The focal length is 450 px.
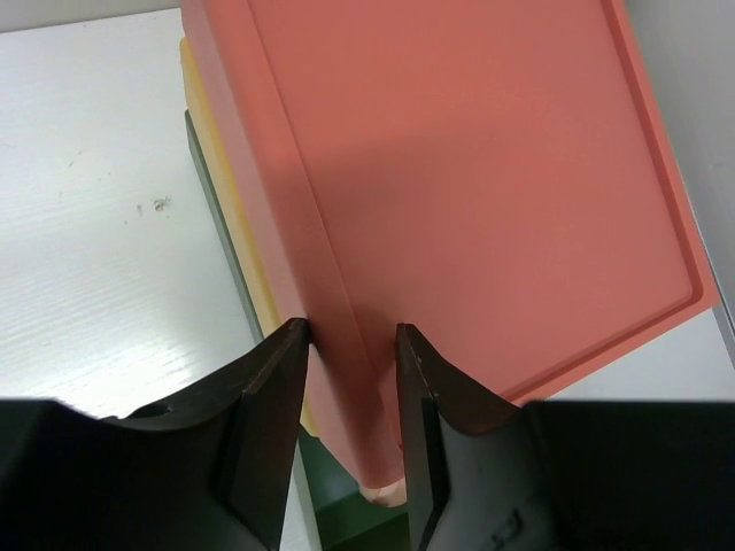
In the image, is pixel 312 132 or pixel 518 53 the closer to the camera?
pixel 312 132

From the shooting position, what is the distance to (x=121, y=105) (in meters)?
0.327

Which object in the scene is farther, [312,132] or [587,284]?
[587,284]

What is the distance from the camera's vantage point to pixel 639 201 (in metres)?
0.199

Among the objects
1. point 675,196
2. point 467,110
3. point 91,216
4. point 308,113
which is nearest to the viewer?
point 308,113

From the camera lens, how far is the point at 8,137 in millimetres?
301

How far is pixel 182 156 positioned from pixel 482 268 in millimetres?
265

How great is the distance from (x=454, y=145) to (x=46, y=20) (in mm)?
321

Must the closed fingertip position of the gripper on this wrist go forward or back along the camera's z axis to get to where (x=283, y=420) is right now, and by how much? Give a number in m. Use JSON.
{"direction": "back", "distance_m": 0.041}

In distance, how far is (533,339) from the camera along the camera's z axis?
176mm

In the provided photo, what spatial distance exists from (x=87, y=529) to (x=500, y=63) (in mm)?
192

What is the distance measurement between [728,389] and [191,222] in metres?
0.612

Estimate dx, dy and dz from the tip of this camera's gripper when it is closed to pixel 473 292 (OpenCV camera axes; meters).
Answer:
(0.046, -0.012, 0.019)

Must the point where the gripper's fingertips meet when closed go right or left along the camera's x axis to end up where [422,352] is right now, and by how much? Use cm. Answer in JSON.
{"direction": "right", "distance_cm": 1.9}

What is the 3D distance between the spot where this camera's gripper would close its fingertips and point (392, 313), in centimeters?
1.6

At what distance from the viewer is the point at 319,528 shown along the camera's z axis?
1.139ft

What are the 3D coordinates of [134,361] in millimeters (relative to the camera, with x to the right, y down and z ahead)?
(-164, 57, 316)

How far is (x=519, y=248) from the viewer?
0.176 m

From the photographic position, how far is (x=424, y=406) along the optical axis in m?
0.080

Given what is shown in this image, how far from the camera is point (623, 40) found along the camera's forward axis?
19.5 cm

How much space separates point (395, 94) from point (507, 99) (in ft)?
0.159

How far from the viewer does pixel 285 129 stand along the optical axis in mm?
141

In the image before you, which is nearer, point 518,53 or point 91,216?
point 518,53

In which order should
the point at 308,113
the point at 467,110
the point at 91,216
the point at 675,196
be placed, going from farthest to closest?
the point at 91,216 → the point at 675,196 → the point at 467,110 → the point at 308,113

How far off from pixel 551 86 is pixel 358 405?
0.150m

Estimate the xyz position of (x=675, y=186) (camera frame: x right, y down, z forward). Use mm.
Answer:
(139, -42, 201)

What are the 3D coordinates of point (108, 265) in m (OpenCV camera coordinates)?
(-0.183, -0.010, 0.316)
